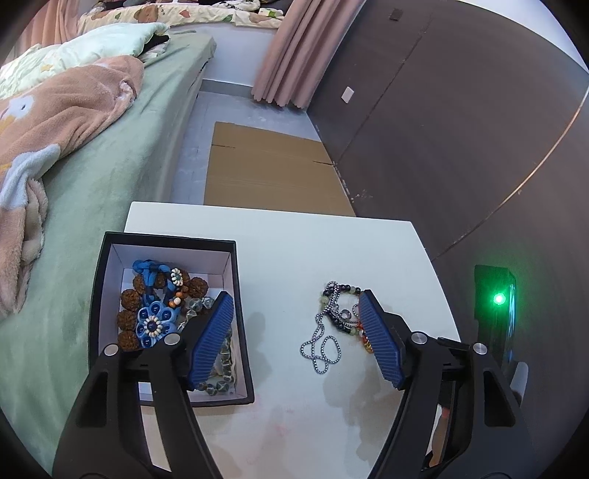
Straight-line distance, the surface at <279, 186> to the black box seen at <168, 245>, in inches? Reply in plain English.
The distance from the surface at <279, 186> to the black box seen at <168, 245> is 34.5 inches.

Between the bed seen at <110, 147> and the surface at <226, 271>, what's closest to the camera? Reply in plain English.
In the depth comparison of the bed seen at <110, 147> and the surface at <226, 271>, the closer one is the surface at <226, 271>.

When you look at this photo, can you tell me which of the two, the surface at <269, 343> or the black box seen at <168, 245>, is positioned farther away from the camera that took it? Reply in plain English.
Of the pair the surface at <269, 343> and the black box seen at <168, 245>, the one farther out is the surface at <269, 343>.

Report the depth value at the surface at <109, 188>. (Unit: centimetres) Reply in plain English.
The camera is separated from the surface at <109, 188> by 20.7 centimetres.

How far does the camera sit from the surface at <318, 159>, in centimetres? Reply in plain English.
Measured from the camera, the surface at <318, 159> is 125.2 centimetres away.

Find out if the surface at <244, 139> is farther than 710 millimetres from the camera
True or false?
True

